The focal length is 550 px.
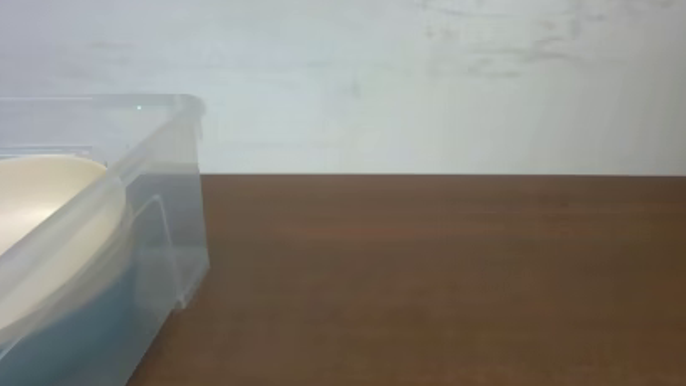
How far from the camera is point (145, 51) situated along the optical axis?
616 mm

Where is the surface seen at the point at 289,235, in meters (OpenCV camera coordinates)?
(-0.048, 0.041, 0.517)

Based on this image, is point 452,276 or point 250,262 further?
point 250,262

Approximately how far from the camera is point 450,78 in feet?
1.885

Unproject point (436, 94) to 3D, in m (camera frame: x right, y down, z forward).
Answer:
(0.102, -0.104, 0.584)

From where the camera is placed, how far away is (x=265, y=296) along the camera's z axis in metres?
0.431

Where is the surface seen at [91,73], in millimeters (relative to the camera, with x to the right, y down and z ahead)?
(-269, -128, 636)

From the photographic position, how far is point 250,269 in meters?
0.469

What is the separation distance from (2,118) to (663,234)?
0.569 meters

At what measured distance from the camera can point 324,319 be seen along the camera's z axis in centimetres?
39.8

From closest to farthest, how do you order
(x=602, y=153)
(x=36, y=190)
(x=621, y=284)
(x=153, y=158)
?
(x=153, y=158)
(x=621, y=284)
(x=36, y=190)
(x=602, y=153)

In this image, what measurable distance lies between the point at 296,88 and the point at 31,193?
0.900 ft

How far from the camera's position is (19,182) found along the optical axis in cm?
44.0

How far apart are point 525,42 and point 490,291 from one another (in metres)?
0.274

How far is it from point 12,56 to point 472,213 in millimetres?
519

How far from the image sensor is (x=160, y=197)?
14.83 inches

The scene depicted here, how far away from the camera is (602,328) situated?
14.24 inches

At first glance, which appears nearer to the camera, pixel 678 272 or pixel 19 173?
pixel 678 272

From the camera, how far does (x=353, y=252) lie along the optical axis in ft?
1.583

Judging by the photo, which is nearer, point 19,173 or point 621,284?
point 621,284

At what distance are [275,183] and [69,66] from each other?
0.826 ft

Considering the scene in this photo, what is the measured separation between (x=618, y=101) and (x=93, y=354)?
0.526 meters

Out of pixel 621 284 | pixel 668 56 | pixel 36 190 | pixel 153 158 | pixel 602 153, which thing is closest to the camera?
pixel 153 158
